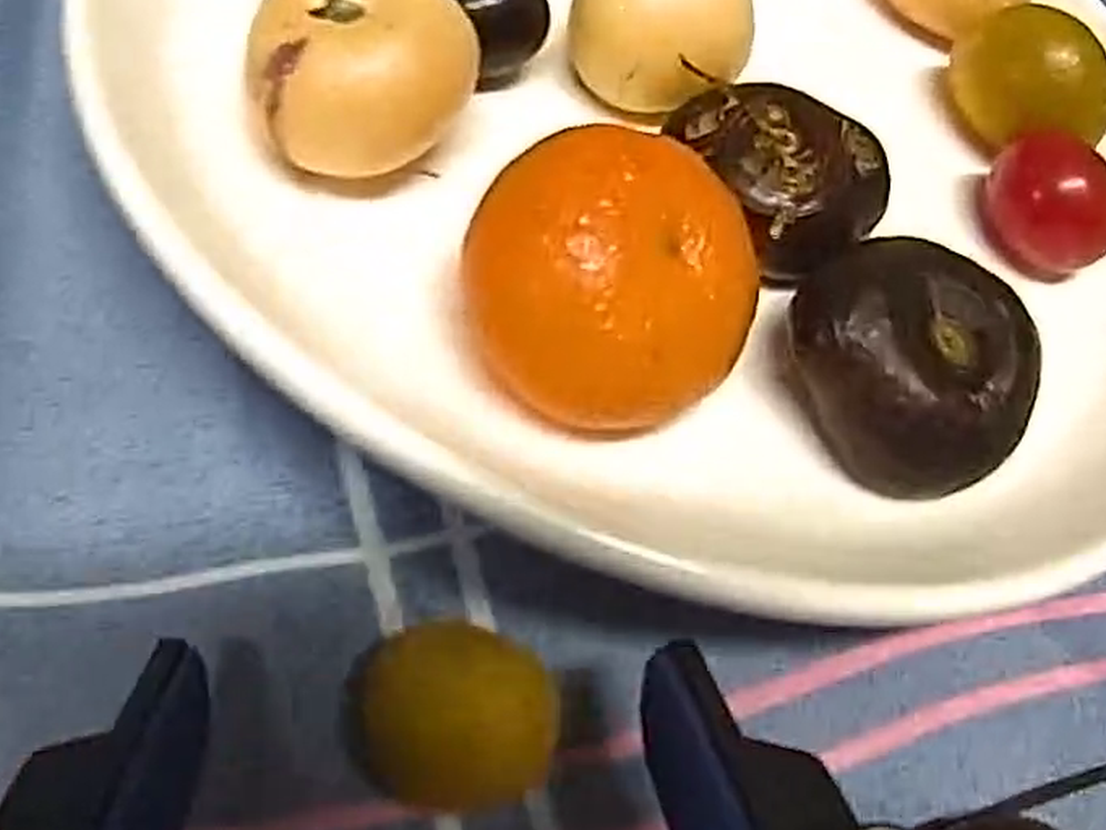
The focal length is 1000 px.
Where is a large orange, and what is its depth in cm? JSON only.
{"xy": [610, 276], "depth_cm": 13.1}
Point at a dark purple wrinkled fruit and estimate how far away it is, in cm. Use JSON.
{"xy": [913, 365], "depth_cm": 14.2}
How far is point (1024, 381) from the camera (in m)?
0.146
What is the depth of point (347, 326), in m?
0.157
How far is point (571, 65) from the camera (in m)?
0.198
